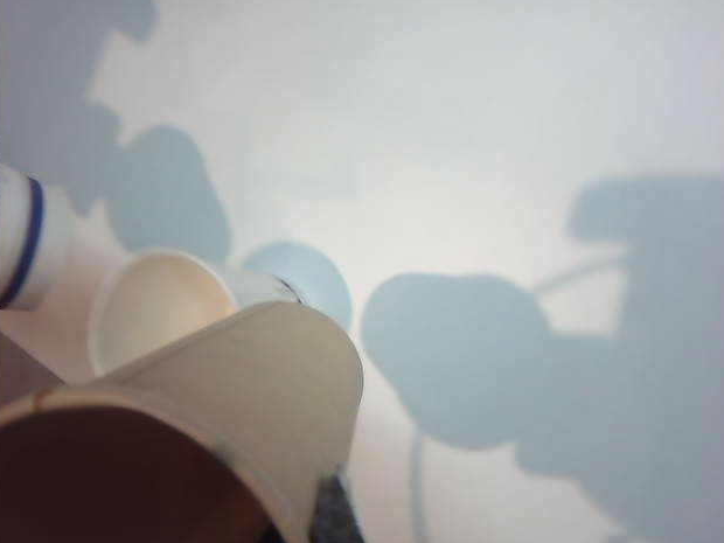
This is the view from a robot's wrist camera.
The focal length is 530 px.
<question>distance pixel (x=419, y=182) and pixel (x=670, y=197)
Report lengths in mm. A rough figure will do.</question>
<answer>about 110 mm</answer>
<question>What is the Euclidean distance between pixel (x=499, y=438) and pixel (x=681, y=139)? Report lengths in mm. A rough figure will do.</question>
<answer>about 155 mm</answer>
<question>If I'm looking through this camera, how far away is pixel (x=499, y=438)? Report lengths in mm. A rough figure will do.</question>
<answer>about 253 mm</answer>
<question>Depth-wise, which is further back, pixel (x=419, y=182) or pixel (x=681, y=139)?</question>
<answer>pixel (x=419, y=182)</answer>
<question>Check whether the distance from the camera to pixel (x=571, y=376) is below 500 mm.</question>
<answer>yes</answer>
